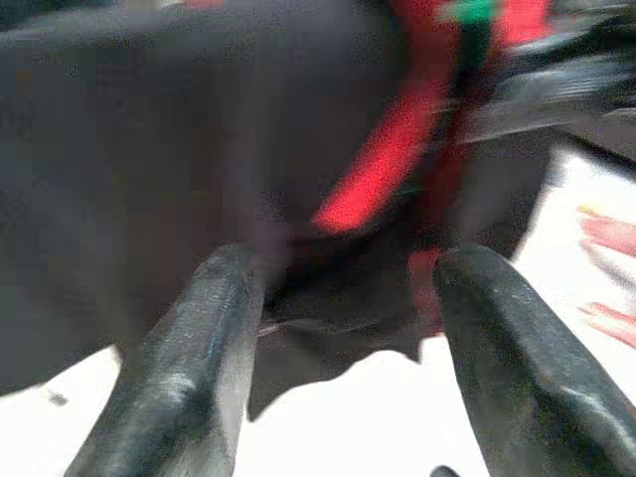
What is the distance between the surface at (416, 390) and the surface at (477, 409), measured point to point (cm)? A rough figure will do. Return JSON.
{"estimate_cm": 86}

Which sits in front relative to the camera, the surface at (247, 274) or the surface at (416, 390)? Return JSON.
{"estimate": "surface at (247, 274)"}

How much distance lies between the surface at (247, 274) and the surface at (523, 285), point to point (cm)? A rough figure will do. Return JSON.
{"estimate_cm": 5}

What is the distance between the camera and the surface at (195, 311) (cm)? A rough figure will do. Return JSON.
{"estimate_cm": 6}

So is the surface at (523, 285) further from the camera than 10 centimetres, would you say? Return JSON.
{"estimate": false}

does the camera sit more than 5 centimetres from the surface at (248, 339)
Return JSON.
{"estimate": true}

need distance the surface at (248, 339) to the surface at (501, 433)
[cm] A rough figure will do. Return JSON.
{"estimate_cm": 5}

